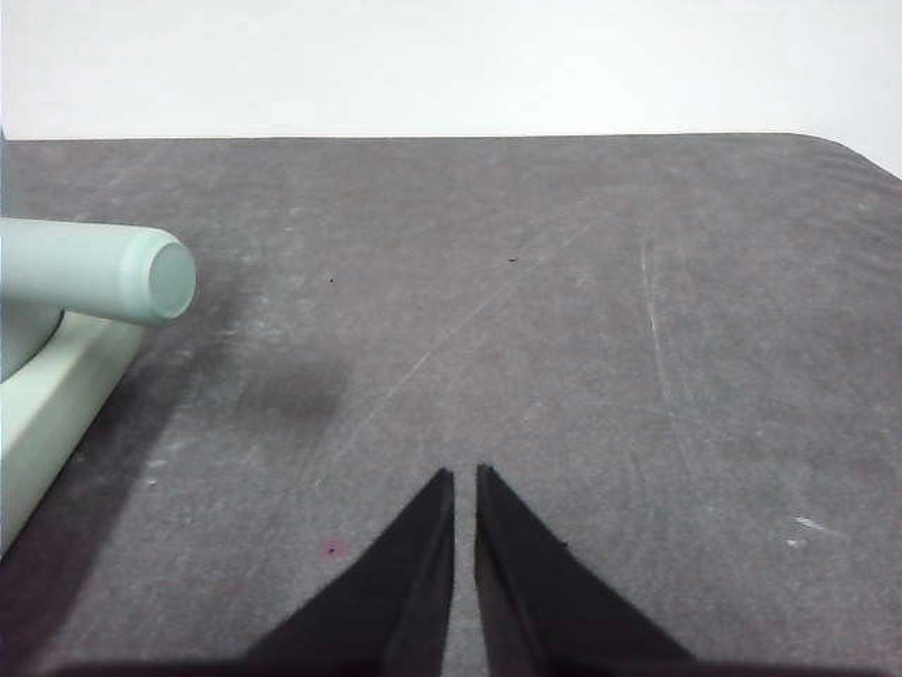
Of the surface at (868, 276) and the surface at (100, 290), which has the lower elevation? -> the surface at (868, 276)
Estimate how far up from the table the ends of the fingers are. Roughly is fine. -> ~11 cm
